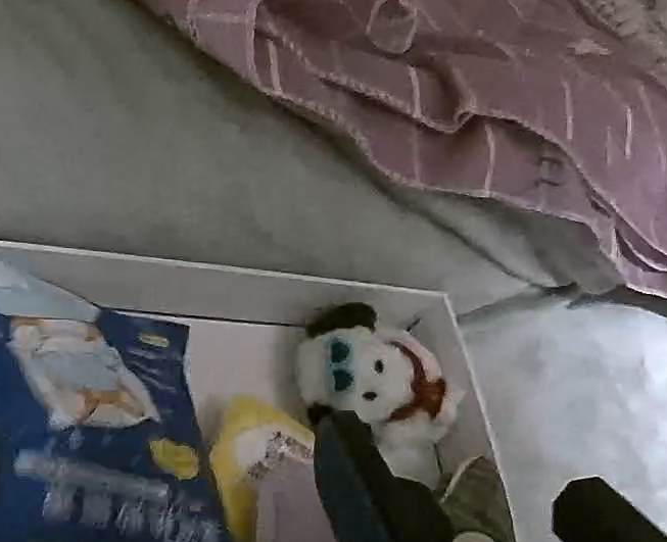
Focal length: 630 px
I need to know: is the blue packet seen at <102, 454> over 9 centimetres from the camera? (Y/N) Y.
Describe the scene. An open white box sits on a pale grey surface, holding a large blue packet, a plush toy and a yellow item, among other things. A pinkish-purple fabric lies rumpled above it. Dark gripper fingers reach in from the bottom of the view.
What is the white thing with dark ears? It is a plush toy that looks like a dog.
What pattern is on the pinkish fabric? Pale, thin lines
